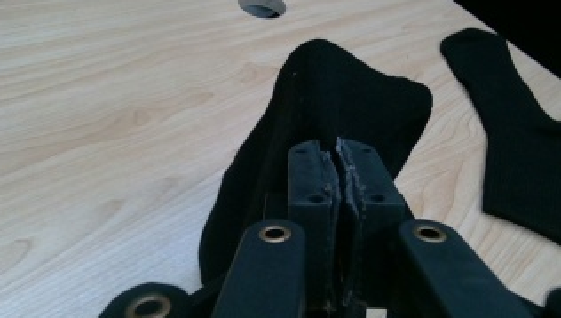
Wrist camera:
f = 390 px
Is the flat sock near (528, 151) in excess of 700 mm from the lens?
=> no
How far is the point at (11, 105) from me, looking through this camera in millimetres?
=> 265
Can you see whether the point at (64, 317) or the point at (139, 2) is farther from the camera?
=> point at (139, 2)
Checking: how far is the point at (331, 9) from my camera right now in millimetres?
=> 415
